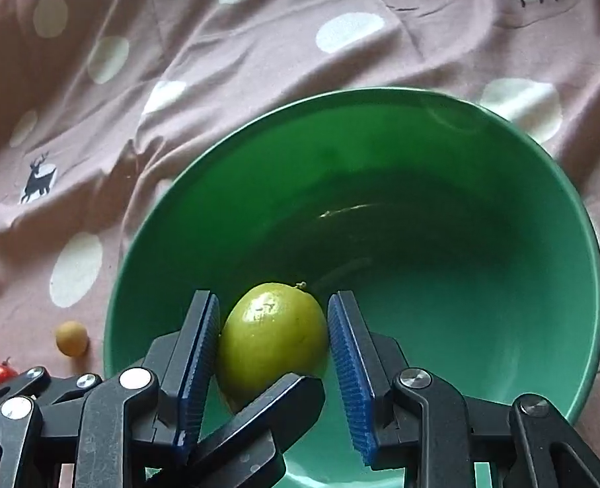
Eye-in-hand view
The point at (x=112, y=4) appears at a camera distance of 17.8 inches.
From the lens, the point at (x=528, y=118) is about 9.7 inches away.
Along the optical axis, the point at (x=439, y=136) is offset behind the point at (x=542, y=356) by 1.9 inches.
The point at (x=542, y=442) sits 2.5 inches from the camera.
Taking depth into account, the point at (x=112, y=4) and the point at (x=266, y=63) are 11.5 inches apart.
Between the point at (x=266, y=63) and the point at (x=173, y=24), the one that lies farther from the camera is the point at (x=173, y=24).
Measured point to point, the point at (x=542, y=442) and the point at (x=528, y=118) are 9.8 inches apart.
